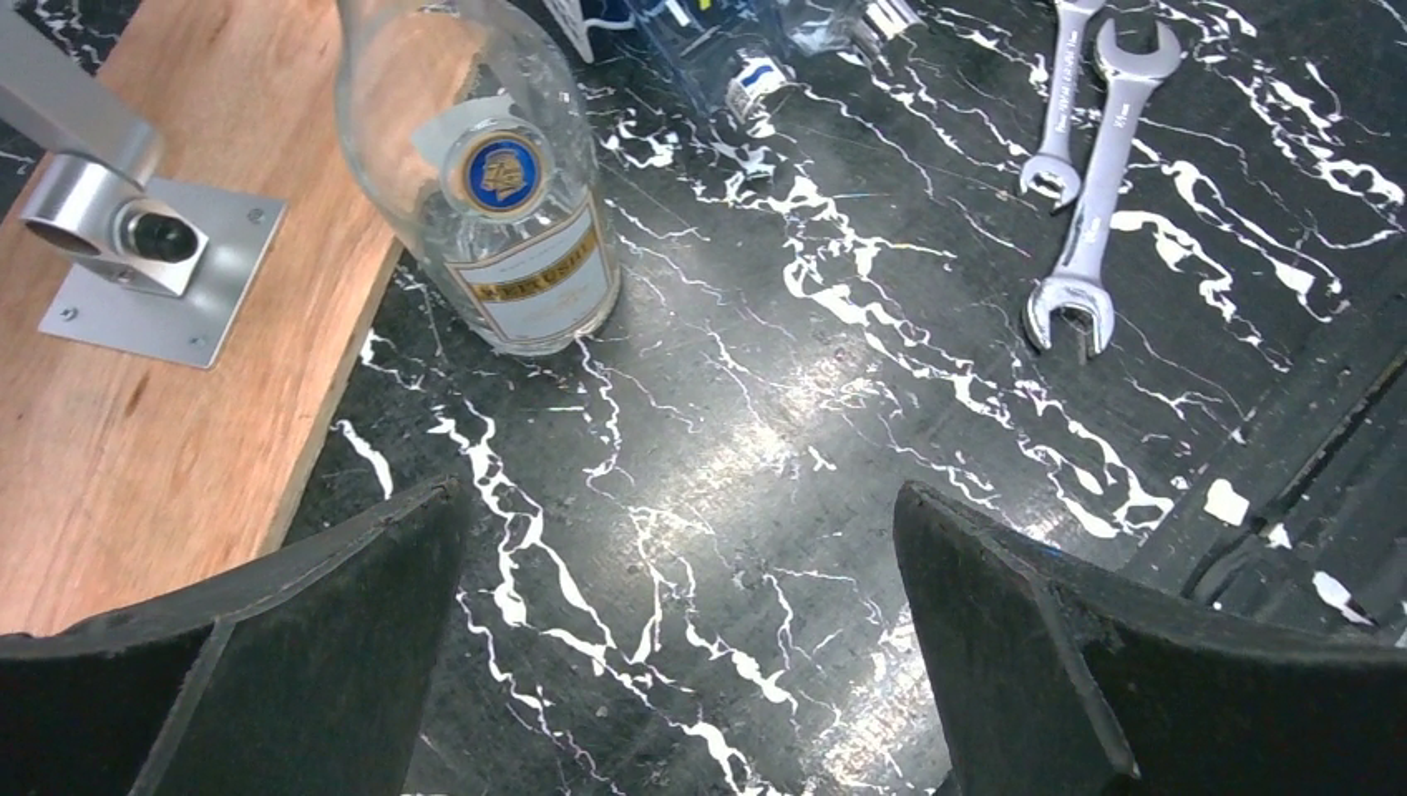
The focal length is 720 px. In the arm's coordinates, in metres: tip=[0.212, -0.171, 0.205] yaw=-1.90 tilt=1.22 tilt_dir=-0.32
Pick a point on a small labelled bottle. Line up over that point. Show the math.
Small labelled bottle: pixel (462, 120)
Where the gripper would land: (694, 584)
Offset right in the picture ≈ -0.071 m
Offset up in the picture ≈ 0.126 m
Picture right, in the arm's axes = (cos(yaw), sin(yaw)) = (cos(-1.90), sin(-1.90)) = (-0.323, -0.946)
Picture up, in the arm's axes = (-sin(yaw), cos(yaw)) = (0.946, -0.323)
Move = offset right · picture right + offset up · picture up = -0.071 · (-0.323, -0.946) + 0.126 · (0.946, -0.323) = (0.142, 0.026) m
Goal = tip + move = (0.212, -0.171) + (0.142, 0.026) = (0.354, -0.145) m
Length of the move = √(0.142² + 0.026²) = 0.144 m
Lined up before moving (within 0.02 m)? 0.144 ≥ 0.02, so no
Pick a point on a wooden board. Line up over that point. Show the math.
Wooden board: pixel (158, 451)
Where the gripper would land: (694, 584)
Offset right in the picture ≈ -0.261 m
Offset up in the picture ≈ 0.061 m
Picture right, in the arm's axes = (cos(yaw), sin(yaw)) = (cos(-1.90), sin(-1.90)) = (-0.323, -0.946)
Picture up, in the arm's axes = (-sin(yaw), cos(yaw)) = (0.946, -0.323)
Move = offset right · picture right + offset up · picture up = -0.261 · (-0.323, -0.946) + 0.061 · (0.946, -0.323) = (0.142, 0.227) m
Goal = tip + move = (0.212, -0.171) + (0.142, 0.227) = (0.354, 0.056) m
Length of the move = √(0.142² + 0.227²) = 0.268 m
Lined up before moving (within 0.02 m)? 0.268 ≥ 0.02, so no
